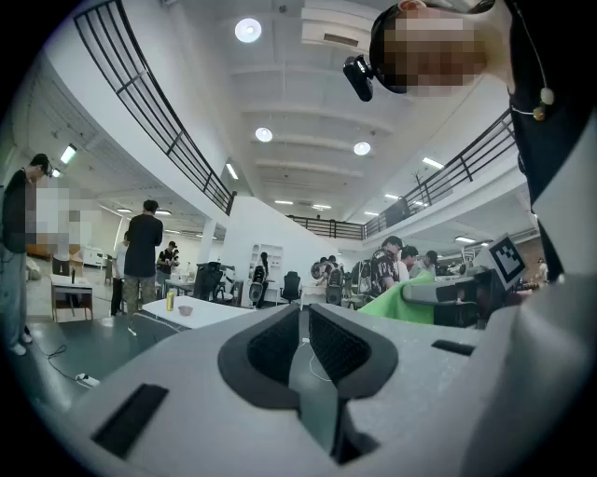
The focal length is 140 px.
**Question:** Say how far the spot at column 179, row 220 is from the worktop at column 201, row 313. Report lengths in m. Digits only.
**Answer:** 5.333

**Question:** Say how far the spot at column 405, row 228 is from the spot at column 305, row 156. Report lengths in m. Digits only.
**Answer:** 4.635

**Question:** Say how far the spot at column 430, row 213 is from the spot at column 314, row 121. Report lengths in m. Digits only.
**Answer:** 4.472

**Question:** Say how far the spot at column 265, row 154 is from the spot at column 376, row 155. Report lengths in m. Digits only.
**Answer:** 4.635

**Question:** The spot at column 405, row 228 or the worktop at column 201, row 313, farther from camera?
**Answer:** spot at column 405, row 228

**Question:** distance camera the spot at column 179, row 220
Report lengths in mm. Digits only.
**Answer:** 4407

